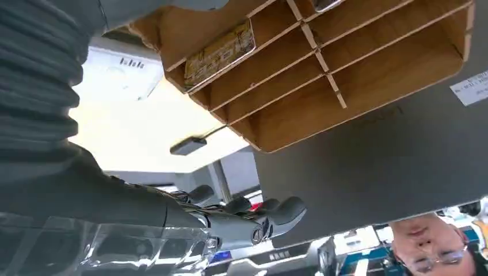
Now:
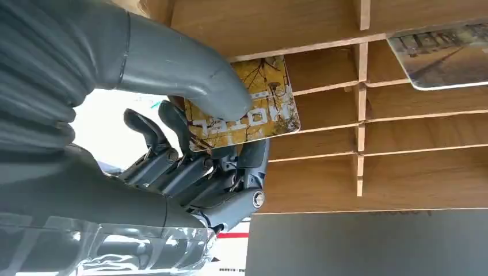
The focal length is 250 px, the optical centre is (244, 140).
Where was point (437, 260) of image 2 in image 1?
[409, 147]
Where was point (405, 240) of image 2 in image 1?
[383, 141]
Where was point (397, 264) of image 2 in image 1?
[380, 162]
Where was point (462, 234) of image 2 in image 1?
[423, 121]
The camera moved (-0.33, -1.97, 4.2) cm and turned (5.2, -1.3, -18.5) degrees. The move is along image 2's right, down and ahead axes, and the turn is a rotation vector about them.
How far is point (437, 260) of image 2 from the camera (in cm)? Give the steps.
In image 1: (409, 147)
Lens distortion: small
With the camera's turn undone = (409, 147) rotated by (-5.2, 1.3, 18.5) degrees = (405, 225)
Shift in y = 225 - 260 = -35 px
Pixels from centre = 225 - 140 = 85 px
Depth = (focal length * move down - pixels from centre * move ahead) / shift = (250 * (-1.97) - 85 * 4.2) / (-35) = (-492.5 - 357) / (-35) = -849.5 / (-35) = 24.3 cm
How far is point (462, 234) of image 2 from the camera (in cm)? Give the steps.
In image 1: (423, 121)
Lens distortion: small
With the camera's turn undone = (423, 121) rotated by (-5.2, 1.3, 18.5) degrees = (426, 203)
Shift in x = 426 - 462 = -36 px
Pixels from centre = 426 - 244 = 182 px
Depth = (focal length * move right - pixels from centre * move ahead) / shift = (250 * (-0.33) - 182 * 4.2) / (-36) = (-82.5 - 764.4) / (-36) = -846.9 / (-36) = 23.5 cm
